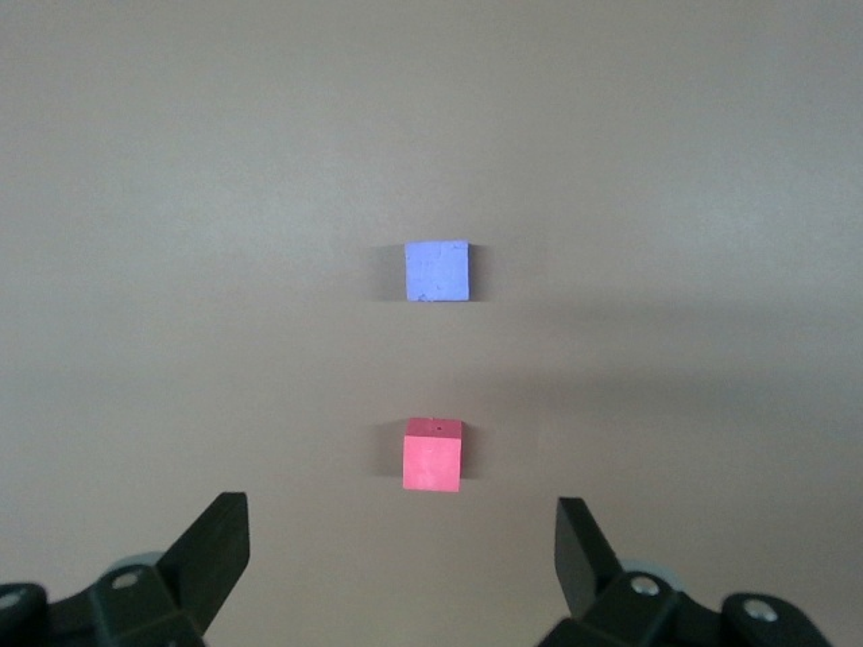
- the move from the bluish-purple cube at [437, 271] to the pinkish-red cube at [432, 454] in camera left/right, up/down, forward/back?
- Left 0.2 in, then down 7.4 in, then forward 1.2 in
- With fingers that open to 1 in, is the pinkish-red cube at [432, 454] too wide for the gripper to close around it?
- Yep
